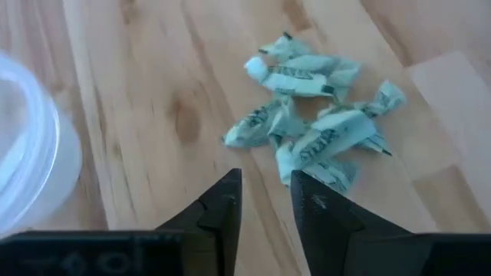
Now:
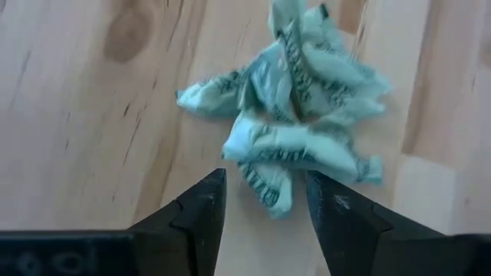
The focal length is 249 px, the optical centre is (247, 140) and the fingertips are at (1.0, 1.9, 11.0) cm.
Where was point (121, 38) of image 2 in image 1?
[184, 128]
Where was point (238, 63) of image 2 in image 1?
[256, 104]
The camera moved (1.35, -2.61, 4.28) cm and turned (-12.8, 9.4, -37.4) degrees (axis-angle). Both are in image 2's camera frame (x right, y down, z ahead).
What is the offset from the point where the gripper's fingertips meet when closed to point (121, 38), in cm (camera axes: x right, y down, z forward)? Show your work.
Same point in image 1: (184, 128)
Lens distortion: small
With the camera's turn undone = (184, 128) rotated by (12.8, -9.4, 37.4) degrees = (178, 18)
Shift in x = 178 - 121 = 57 px
Pixels from centre = 178 - 247 = -69 px
Depth = (focal length * move right - pixels from centre * move ahead) / shift = (249 * 1.35 - (-69) * 4.28) / 57 = (336.15 - (-295.32)) / 57 = 631.47 / 57 = 11.1 cm
Right of the camera = (x - centre x) * depth / focal length = (121 - 247) * 11.1 / 249 = -5.6 cm
Down from the camera = (y - centre y) * depth / focal length = (38 - 140) * 11.1 / 249 = -4.5 cm
Offset = (right, down, depth) - fingertips = (-5.6, -4.5, 11.1) - (1.0, 1.9, 11.0) = (-6.6, -6.4, 0.1) cm
Would closing now pinch that exact spot? no
